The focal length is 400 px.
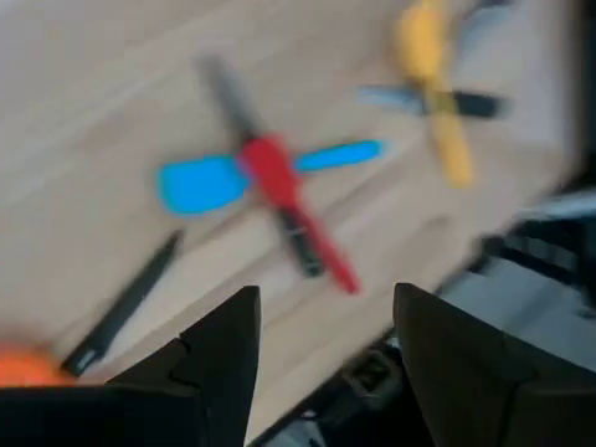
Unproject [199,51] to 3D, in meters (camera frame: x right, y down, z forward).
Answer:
(-0.069, -0.121, 0.281)

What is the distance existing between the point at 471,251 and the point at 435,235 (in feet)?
0.248

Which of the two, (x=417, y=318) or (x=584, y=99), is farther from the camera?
(x=584, y=99)

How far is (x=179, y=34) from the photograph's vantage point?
0.271 m

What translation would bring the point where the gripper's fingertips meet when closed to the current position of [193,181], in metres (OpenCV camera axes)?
(-0.084, -0.051, 0.186)

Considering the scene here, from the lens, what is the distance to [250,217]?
0.341 meters

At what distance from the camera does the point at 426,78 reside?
0.374 m

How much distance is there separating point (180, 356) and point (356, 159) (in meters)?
0.316

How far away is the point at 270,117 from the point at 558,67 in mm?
374

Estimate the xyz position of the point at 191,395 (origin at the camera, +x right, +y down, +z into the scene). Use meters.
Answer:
(-0.015, 0.024, 0.055)

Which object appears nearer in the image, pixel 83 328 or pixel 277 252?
pixel 83 328

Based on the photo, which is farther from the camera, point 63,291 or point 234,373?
point 63,291

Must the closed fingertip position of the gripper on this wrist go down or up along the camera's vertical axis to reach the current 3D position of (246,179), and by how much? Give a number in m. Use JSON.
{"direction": "up", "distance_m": 0.055}

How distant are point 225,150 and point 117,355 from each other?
18.7cm

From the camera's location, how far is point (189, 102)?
28.8cm

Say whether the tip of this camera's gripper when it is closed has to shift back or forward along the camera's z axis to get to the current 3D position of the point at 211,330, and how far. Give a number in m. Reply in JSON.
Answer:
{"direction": "back", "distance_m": 0.033}

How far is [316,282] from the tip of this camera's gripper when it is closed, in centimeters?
29.0

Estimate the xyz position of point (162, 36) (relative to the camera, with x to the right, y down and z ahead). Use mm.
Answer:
(-91, -125, 266)

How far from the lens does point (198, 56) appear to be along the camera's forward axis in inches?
11.07

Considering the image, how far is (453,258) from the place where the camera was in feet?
1.616

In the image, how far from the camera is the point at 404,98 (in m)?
0.379

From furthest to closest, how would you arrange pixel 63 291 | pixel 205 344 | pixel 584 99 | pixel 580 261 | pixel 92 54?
pixel 580 261 > pixel 584 99 > pixel 63 291 > pixel 92 54 > pixel 205 344

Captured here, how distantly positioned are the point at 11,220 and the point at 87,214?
0.148 ft

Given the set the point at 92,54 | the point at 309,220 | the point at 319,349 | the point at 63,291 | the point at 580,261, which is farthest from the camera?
the point at 580,261

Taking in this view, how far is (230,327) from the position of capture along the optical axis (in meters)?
0.078

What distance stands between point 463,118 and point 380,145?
4.52 inches

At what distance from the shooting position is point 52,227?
0.881 ft
